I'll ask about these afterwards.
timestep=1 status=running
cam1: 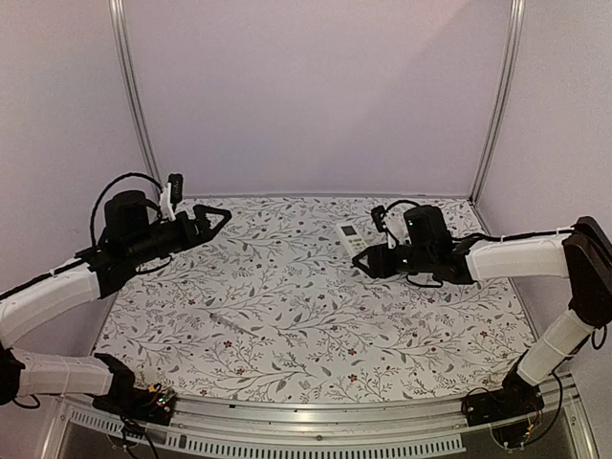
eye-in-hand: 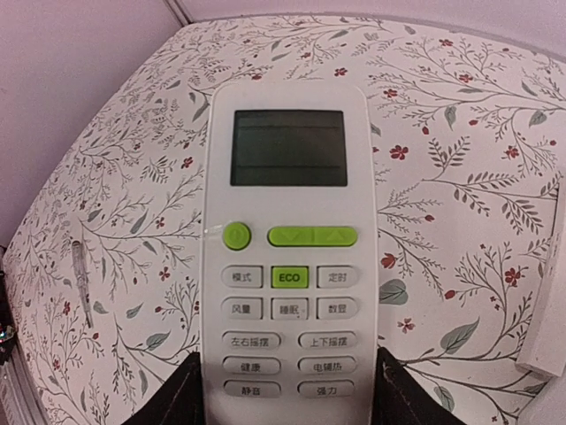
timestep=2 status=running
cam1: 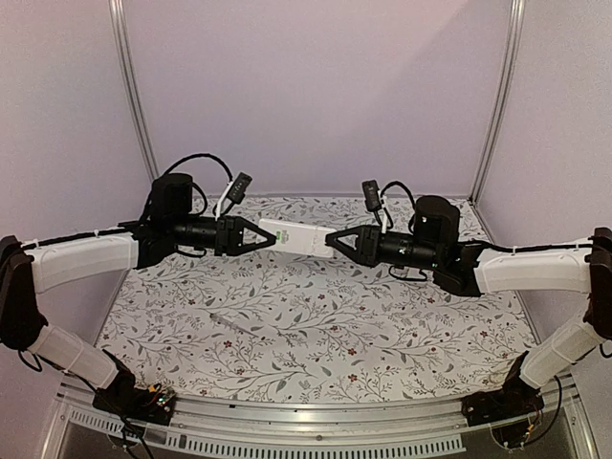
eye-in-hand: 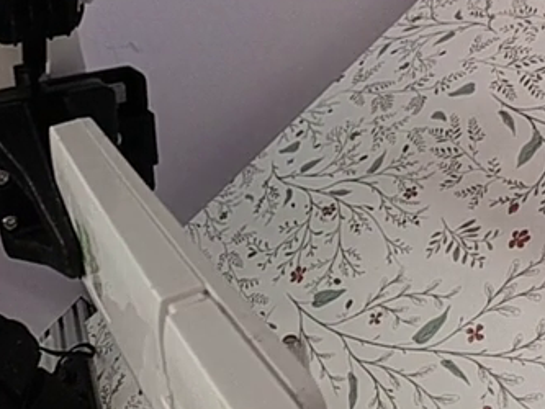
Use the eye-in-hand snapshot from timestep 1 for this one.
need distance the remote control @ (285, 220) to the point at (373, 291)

3.4 cm

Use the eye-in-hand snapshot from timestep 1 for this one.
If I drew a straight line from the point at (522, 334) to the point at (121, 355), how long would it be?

34.5 cm

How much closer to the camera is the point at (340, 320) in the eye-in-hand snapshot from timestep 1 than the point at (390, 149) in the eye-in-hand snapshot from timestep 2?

47.0 cm

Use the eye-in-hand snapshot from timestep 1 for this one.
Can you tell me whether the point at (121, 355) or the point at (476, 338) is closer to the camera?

the point at (476, 338)

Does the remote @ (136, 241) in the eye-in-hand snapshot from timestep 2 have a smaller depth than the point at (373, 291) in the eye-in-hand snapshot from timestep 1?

no

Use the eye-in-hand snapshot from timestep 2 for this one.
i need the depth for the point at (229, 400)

8.5 cm

